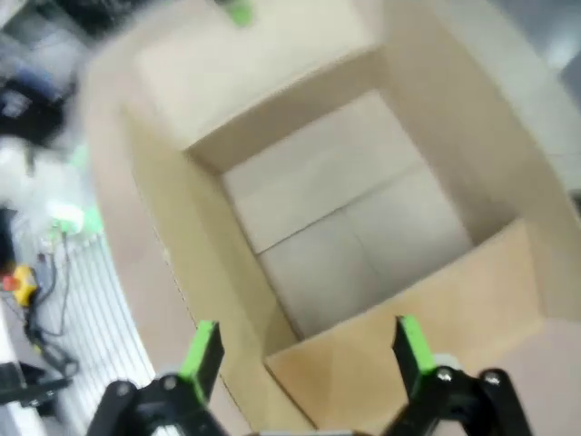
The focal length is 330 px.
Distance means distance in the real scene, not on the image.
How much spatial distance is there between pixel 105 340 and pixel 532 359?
33.93 inches

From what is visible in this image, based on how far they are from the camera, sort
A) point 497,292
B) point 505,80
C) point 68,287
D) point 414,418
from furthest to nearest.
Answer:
point 68,287 > point 505,80 > point 497,292 > point 414,418

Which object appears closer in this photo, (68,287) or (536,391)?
(536,391)

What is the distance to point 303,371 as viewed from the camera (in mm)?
272

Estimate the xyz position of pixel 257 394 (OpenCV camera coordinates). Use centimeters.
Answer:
(-2.2, 13.0, 23.7)

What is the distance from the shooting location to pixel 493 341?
25.4 centimetres

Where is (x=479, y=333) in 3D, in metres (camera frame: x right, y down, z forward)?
(0.174, 0.094, 0.252)

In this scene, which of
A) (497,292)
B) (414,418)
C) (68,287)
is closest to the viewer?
(414,418)

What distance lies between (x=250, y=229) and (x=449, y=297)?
10.90 inches

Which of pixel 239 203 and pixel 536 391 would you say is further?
pixel 239 203

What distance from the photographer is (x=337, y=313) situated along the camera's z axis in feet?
1.250

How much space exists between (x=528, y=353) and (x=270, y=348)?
11.56 inches

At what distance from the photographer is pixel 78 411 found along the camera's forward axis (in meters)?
0.692

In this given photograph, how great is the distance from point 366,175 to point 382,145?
45 mm

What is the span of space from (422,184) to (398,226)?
0.196 feet

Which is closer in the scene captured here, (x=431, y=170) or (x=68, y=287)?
(x=431, y=170)

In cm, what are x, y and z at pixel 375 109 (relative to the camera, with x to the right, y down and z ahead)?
(12.0, -15.8, 41.0)

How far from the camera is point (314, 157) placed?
430mm

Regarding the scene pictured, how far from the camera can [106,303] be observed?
0.729 metres

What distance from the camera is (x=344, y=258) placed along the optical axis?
1.279 ft

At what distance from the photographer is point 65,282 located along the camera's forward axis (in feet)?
2.545

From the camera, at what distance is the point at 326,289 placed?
1.286 feet

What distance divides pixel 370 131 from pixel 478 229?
0.607 ft
